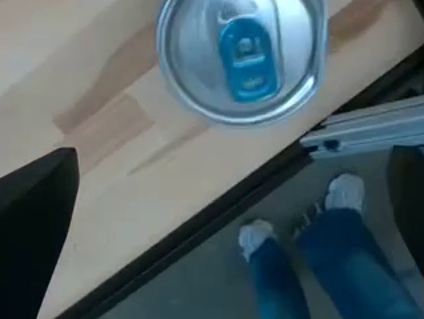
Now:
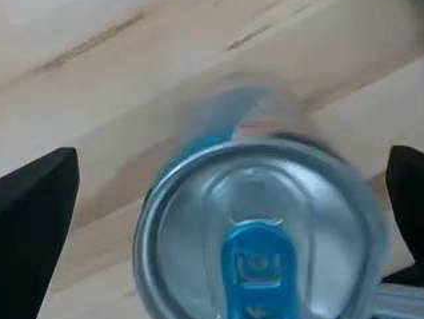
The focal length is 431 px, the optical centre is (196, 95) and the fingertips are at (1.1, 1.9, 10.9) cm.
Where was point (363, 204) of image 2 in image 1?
out of view
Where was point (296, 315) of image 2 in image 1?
[278, 79]
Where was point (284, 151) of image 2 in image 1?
out of view
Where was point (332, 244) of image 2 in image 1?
[291, 22]
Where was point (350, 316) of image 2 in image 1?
[312, 70]
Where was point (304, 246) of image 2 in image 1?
[273, 27]
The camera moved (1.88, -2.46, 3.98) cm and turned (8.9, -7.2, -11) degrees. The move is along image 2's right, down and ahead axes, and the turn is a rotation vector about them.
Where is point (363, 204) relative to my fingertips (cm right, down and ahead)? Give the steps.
In image 1: out of view, so can't triangulate
Estimated depth ≈ 9.2 cm
Right of the camera = (x - centre x) * depth / focal length = (363 - 196) * 9.2 / 431 = 3.6 cm
Down from the camera = (y - centre y) * depth / focal length = (204 - 95) * 9.2 / 431 = 2.3 cm
Offset = (right, down, depth) - fingertips = (3.6, 2.3, 9.2) - (1.1, 1.9, 10.9) = (2.5, 0.4, -1.7) cm
Between the fingers? maybe
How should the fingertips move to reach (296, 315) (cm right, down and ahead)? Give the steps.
In image 1: (278, 79)
Lens distortion: small
Corrected for the turn = (278, 79) rotated by (-8.9, 7.2, 11) degrees = (332, 169)
Disparity in y = 169 - 315 = -146 px
Pixels from centre = 169 - 95 = 74 px
Depth = (focal length * move down - pixels from centre * move ahead) / disparity = (431 * (-2.46) - 74 * 3.98) / (-146) = (-1060.26 - 294.52) / (-146) = -1354.78 / (-146) = 9.3 cm
Right of the camera = (x - centre x) * depth / focal length = (296 - 196) * 9.3 / 431 = 2.2 cm
Down from the camera = (y - centre y) * depth / focal length = (315 - 95) * 9.3 / 431 = 4.7 cm
Offset = (right, down, depth) - fingertips = (2.2, 4.7, 9.3) - (1.1, 1.9, 10.9) = (1.1, 2.8, -1.6) cm
Between the fingers? no
